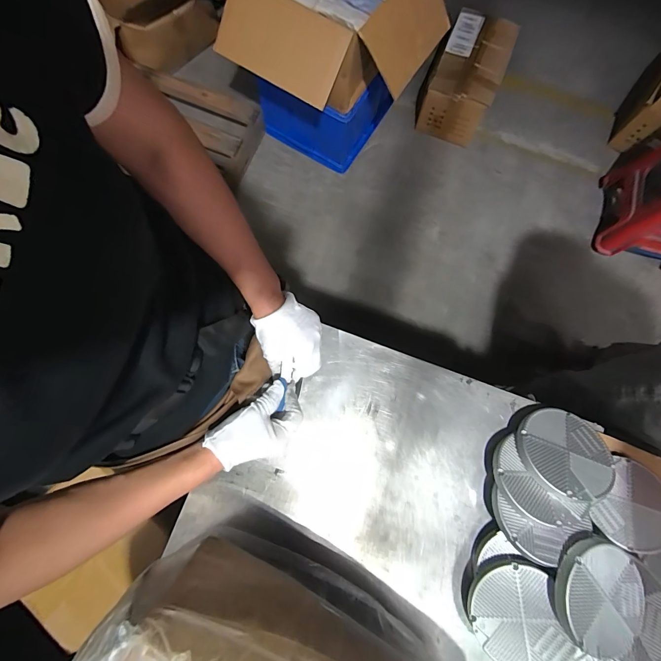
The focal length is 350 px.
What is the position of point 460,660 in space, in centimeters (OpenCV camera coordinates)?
(20.1, 51.0, 53.9)

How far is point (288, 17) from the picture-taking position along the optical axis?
105.5 centimetres

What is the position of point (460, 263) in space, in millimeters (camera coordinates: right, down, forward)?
(564, -291, 1510)

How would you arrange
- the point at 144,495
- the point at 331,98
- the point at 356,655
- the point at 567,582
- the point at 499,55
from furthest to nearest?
the point at 499,55 → the point at 331,98 → the point at 567,582 → the point at 356,655 → the point at 144,495

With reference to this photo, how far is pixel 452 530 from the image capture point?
56.4 cm

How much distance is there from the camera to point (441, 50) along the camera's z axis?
4.800 feet

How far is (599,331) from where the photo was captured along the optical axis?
4.469ft

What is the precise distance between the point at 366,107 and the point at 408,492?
138.0 centimetres

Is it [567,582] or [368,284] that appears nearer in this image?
[567,582]

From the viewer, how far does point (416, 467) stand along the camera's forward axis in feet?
1.910

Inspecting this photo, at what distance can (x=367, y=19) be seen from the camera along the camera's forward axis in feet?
3.613

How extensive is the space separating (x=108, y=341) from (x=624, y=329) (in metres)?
1.686

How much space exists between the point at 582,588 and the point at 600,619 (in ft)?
0.161

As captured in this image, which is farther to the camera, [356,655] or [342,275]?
[342,275]

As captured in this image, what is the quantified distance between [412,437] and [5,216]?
1.863 feet

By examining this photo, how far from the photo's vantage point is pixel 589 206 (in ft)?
5.160

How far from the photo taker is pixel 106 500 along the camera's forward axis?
34.5 centimetres

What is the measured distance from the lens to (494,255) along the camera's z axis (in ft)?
4.922

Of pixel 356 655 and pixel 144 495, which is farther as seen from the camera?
pixel 356 655

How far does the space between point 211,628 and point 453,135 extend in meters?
1.789

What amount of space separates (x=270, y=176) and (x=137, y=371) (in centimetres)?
142.4

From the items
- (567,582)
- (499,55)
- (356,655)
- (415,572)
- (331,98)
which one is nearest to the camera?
(356,655)

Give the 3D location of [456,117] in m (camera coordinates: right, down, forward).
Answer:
(0.528, -0.895, 1.468)
